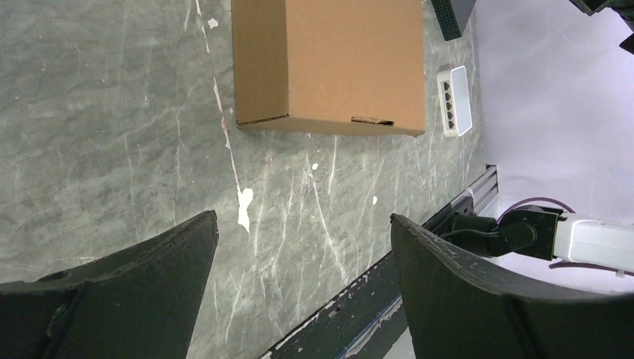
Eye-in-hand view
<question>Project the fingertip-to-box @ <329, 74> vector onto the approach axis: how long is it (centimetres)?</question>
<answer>11.5 cm</answer>
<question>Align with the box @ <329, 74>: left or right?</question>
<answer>right</answer>
